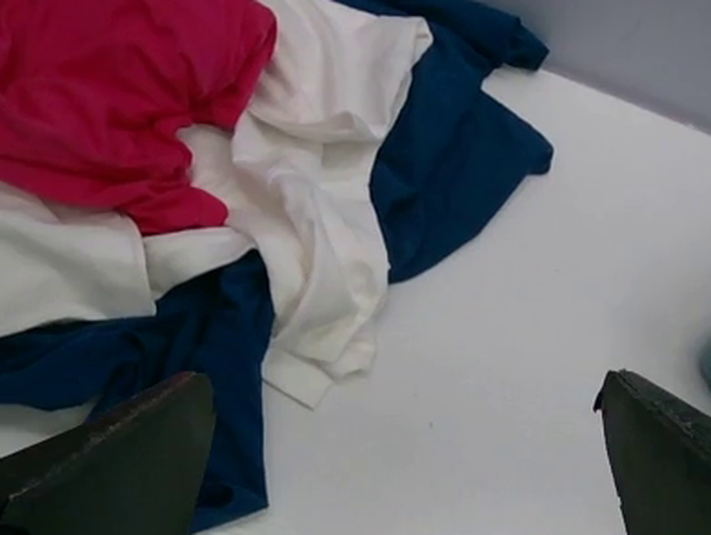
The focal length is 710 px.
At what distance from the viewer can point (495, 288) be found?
1.747ft

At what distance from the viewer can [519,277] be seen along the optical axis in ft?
1.776

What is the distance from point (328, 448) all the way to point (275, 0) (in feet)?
1.144

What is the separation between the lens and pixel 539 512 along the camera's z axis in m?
0.458

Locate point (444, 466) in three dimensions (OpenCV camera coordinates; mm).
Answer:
(59, 132, 461)

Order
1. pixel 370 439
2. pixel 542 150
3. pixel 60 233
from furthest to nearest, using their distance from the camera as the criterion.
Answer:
pixel 542 150 > pixel 370 439 > pixel 60 233

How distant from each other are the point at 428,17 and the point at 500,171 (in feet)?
0.505

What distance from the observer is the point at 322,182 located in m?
0.506

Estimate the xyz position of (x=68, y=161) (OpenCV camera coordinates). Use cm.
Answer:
(-16.4, -6.0, 43.2)

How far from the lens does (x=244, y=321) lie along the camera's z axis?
42.8 cm

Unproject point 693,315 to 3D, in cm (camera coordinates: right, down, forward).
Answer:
(27.9, 3.9, 55.9)

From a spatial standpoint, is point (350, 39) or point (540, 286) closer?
point (540, 286)

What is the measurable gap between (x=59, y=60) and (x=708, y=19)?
0.492 metres

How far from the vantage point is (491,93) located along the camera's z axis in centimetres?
62.3

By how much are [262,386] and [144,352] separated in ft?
0.232

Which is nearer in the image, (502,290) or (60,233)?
(60,233)

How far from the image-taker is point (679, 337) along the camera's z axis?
547 mm

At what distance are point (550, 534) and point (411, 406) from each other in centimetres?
12.5

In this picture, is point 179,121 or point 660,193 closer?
point 179,121

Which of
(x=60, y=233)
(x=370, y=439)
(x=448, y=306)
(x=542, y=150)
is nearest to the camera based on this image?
(x=60, y=233)

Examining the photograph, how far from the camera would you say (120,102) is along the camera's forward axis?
1.564ft

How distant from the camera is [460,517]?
0.447m

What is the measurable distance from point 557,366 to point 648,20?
0.308 meters
